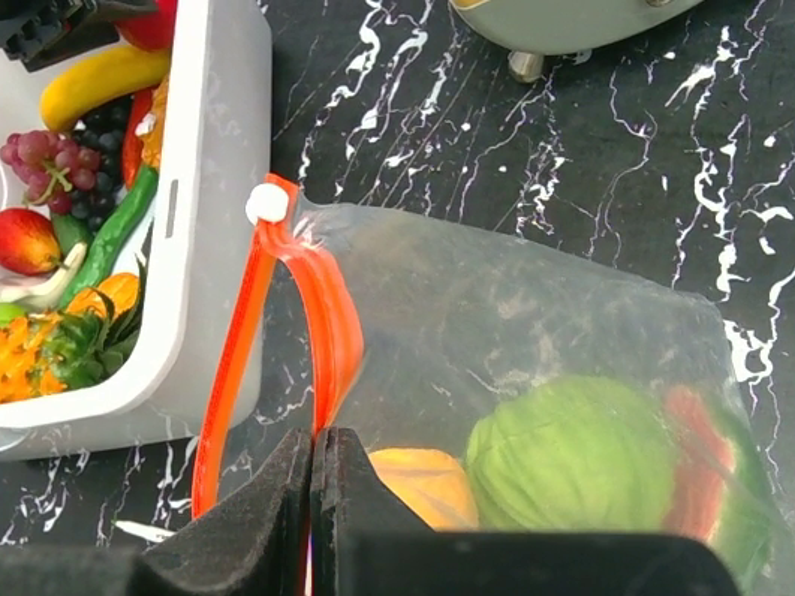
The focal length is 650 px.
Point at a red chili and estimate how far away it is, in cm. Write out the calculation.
Pixel: (132, 149)
Edges: (126, 186), (143, 90)
Span in pixels = √((143 - 126)² + (186 - 90)²) = 97 px
Actual span ≈ 8.7 cm
Distance = focal length × actual span / span in pixels = 650 × 8.7 / 97 = 58.3 cm
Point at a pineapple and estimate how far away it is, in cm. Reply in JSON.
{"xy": [48, 355], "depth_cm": 42.4}
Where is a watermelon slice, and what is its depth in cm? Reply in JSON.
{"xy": [722, 500], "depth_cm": 32.9}
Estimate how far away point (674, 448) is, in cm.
34.8
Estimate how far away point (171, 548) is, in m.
0.081
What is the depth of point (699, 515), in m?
0.331
